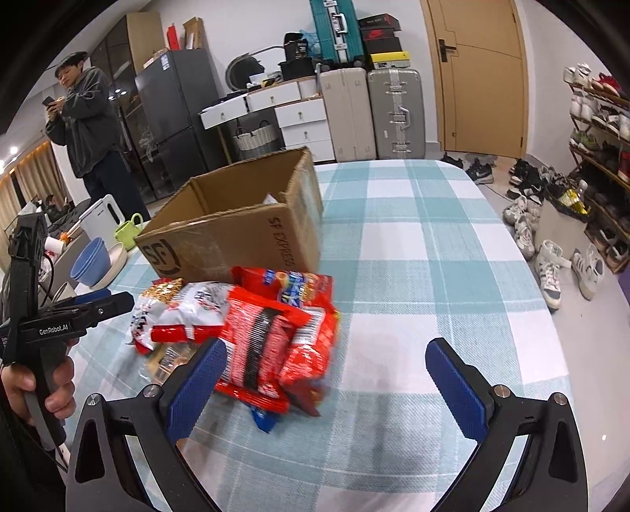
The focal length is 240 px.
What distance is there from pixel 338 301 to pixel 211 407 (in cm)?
17.8

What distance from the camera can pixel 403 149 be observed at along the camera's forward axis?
1661 millimetres

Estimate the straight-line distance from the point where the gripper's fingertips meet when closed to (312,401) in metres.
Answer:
0.070

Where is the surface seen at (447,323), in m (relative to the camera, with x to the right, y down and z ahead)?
(0.123, 0.051, 0.218)

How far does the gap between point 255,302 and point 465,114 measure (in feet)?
9.755

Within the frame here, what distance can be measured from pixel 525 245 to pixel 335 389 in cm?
120.6

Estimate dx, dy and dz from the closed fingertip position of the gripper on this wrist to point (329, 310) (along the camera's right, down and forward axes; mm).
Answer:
(2, -8, 49)

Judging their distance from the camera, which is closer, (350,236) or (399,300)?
(399,300)

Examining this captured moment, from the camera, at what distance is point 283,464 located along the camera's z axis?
148mm

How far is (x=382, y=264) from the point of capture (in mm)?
296

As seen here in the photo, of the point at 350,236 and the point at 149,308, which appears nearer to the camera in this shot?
the point at 149,308

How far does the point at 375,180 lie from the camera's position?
48.5cm

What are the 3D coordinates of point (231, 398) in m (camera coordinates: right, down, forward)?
(-0.091, 0.121, 0.198)

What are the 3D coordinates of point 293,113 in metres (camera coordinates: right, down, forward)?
(-0.261, -1.296, 1.646)

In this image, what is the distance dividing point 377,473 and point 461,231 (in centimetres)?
32.5

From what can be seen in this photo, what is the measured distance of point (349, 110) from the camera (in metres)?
1.542

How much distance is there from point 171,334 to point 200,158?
8.130 ft

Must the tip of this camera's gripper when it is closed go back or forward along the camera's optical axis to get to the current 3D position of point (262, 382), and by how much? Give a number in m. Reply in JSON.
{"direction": "forward", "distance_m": 0.024}

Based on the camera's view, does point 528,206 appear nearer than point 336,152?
Yes

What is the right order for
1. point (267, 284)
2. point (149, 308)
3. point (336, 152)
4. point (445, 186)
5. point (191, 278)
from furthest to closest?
point (336, 152)
point (445, 186)
point (191, 278)
point (149, 308)
point (267, 284)

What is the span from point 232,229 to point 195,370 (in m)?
0.169

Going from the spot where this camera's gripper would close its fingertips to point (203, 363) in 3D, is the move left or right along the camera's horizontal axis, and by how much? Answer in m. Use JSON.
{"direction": "left", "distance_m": 0.052}

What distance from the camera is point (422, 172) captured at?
0.486 meters

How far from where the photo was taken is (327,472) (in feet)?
0.457

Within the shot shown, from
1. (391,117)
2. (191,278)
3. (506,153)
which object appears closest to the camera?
(191,278)

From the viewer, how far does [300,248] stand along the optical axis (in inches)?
9.23

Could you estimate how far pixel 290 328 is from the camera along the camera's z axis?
16.6 centimetres
